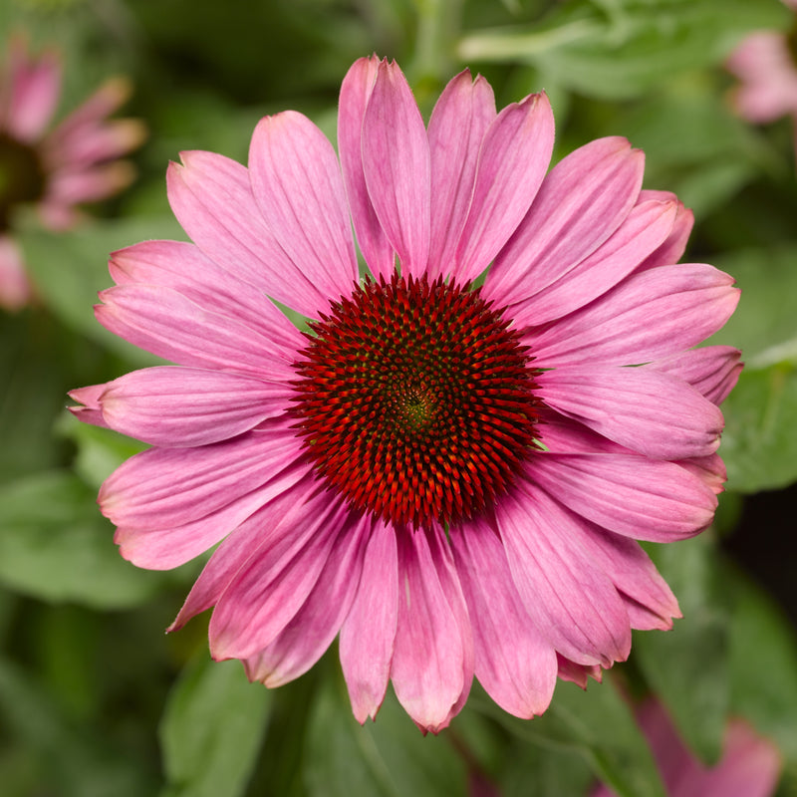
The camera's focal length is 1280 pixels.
Prompt: What distance is the pink petal at <354, 165> from the camera at? (in inches) Just the number.
Response: 6.8

Prompt: Report the depth value at the spiky disc floret at <415, 400>. (in inches) Just the number.
Response: 7.2

Prompt: Give me the depth of the echinacea flower at <419, 396>. (in inches) Just the number.
Response: 7.2

Prompt: How far into the scene is the spot at pixel <277, 271>, counting from the camera? (in inches) Just the number.
Response: 7.0

Prompt: If I'm looking through this camera, how far away is the spot at pixel <609, 340>? (in inches) Just the number.
Response: 6.7

